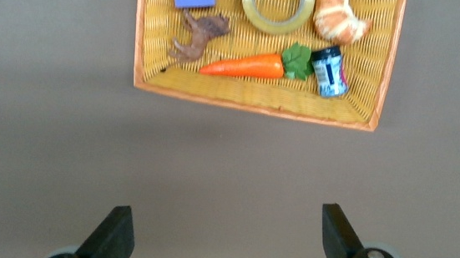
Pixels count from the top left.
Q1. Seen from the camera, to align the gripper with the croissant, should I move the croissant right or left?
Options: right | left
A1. left

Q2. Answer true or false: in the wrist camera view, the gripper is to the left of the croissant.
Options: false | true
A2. true

